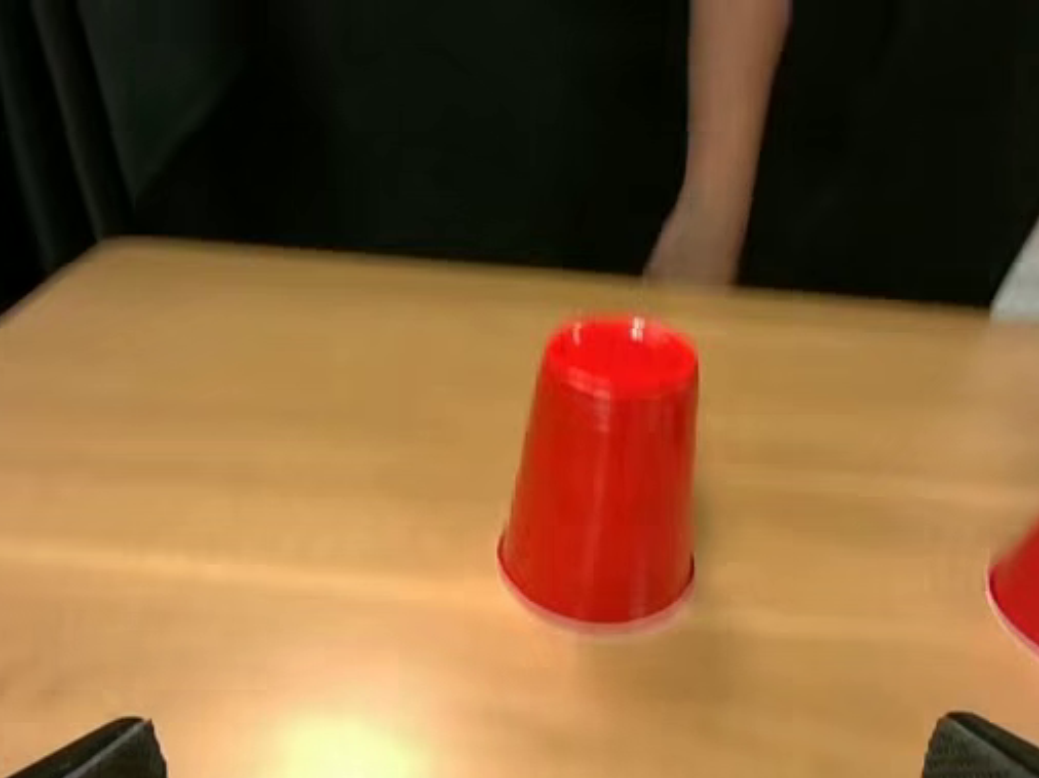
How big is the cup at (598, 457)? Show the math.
True span ≈ 13.1 cm
Edge pixels: (594, 624), (602, 317)
Apparent span = √((602 - 594)² + (624 - 317)²) = 307 px
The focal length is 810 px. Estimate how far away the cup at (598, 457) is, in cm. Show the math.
Distance from the camera = focal length · true span / apparent span = 810 · 13.1 / 307 = 34.6 cm
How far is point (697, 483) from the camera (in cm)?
43.8
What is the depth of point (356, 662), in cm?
33.1
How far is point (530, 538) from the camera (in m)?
0.346
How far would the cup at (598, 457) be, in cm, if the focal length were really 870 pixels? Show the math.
Distance from the camera = focal length · true span / apparent span = 870 · 13.1 / 307 = 37.1 cm
